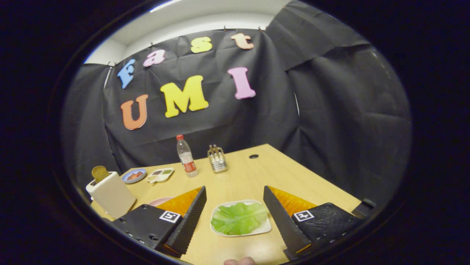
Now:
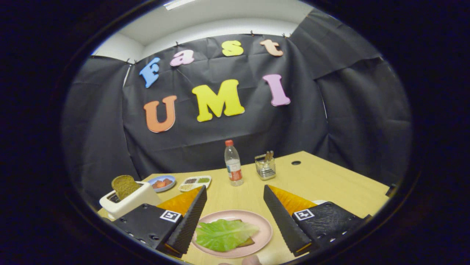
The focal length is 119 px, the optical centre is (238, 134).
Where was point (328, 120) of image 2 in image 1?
[300, 113]
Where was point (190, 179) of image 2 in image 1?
[156, 171]
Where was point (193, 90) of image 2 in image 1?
[161, 88]
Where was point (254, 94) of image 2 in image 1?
[218, 88]
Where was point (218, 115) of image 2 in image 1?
[183, 110]
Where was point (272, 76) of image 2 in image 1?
[237, 69]
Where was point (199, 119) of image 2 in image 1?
[167, 115]
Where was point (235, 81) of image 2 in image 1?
[200, 77]
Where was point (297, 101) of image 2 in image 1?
[265, 94]
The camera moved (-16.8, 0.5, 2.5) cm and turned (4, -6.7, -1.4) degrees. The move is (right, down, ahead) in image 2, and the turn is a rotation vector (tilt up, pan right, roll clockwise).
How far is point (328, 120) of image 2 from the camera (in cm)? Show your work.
In image 1: (300, 113)
Lens distortion: too large to triangulate
Depth: about 79.8 cm
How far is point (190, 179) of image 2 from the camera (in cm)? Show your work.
In image 1: (156, 171)
Lens distortion: too large to triangulate
Depth: about 56.7 cm
